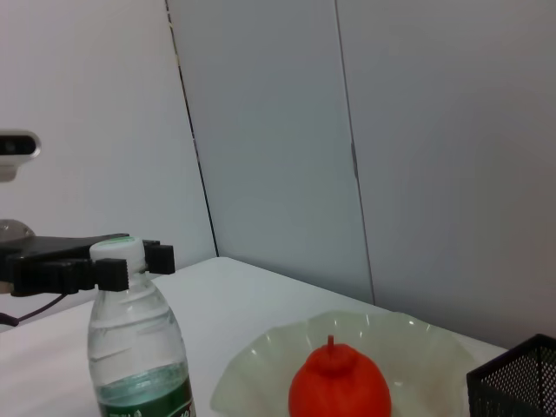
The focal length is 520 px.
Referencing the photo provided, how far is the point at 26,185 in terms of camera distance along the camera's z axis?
81.4cm

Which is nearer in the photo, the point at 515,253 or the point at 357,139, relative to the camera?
the point at 515,253

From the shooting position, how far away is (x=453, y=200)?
0.58 meters

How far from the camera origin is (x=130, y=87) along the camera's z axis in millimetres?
902

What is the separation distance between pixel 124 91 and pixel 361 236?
1.575ft

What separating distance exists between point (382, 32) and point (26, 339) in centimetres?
63.9

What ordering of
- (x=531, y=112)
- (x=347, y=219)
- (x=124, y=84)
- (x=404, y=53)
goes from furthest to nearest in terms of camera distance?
(x=124, y=84) > (x=347, y=219) > (x=404, y=53) > (x=531, y=112)

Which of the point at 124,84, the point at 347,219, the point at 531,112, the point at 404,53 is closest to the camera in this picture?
the point at 531,112

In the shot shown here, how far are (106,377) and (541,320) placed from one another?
1.400 ft

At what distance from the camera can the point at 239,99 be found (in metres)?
0.84

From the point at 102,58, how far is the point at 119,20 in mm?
71

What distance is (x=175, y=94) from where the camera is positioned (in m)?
0.96

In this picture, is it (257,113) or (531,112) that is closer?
(531,112)

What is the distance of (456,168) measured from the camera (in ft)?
1.86

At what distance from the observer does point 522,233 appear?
0.53 meters

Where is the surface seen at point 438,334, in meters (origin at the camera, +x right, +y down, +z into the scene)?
(0.141, 0.114, 0.483)

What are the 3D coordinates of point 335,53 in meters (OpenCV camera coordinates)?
(0.065, -0.195, 0.658)

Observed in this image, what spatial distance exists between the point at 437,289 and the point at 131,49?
63.2 centimetres

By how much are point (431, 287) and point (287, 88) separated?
0.33 meters

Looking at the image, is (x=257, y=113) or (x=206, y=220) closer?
(x=257, y=113)

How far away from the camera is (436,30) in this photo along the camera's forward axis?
54.1cm

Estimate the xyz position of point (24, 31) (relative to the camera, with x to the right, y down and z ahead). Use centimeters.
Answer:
(-38.5, -26.5, 79.0)

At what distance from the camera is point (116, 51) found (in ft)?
2.89
